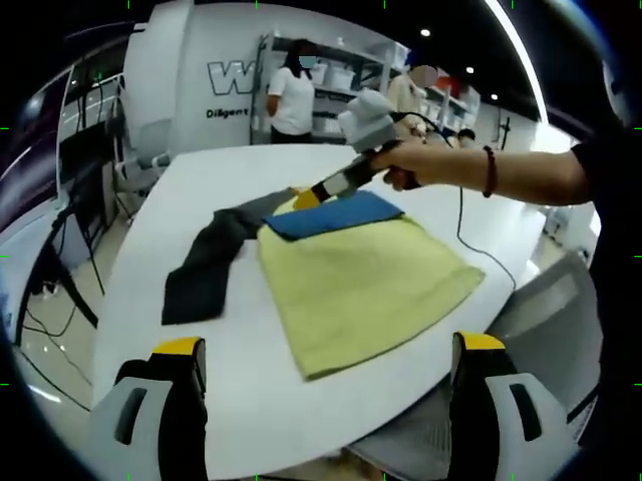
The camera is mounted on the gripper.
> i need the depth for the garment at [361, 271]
31.5 cm
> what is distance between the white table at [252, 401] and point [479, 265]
46.1 cm
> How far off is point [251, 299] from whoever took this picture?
24.7 cm
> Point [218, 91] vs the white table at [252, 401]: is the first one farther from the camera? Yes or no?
yes
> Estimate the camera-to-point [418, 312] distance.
25.7 cm
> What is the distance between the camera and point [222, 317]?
21.7 cm
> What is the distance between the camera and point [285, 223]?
39.2 cm
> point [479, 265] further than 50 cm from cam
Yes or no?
no
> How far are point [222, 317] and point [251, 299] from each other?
4.5 cm
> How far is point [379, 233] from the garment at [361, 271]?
12.1 cm
